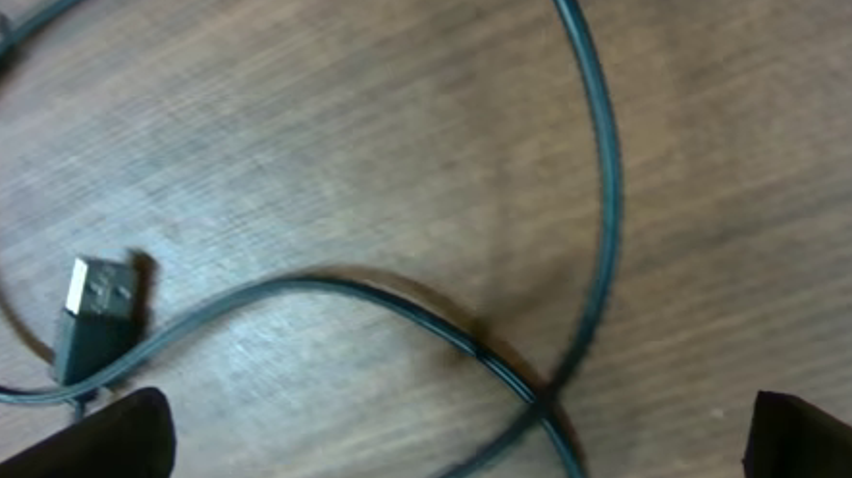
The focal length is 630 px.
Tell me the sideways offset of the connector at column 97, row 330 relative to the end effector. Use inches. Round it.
Looks like 4 inches left.

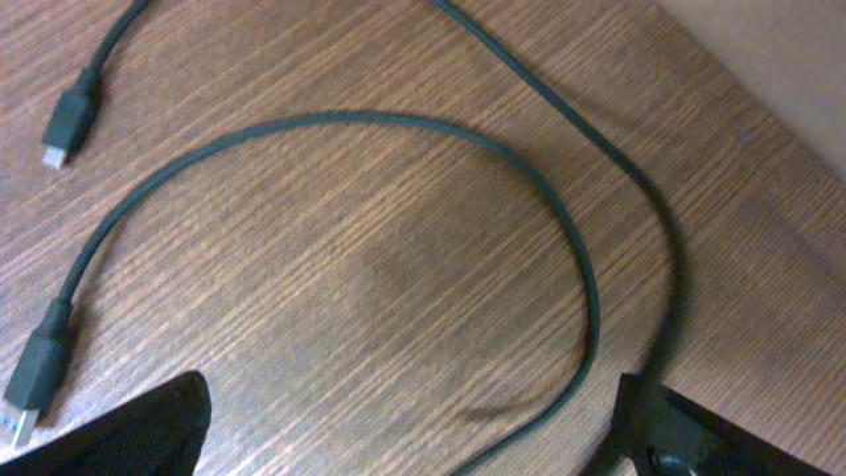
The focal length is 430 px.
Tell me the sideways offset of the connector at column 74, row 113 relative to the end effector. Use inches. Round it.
Looks like 5 inches left.

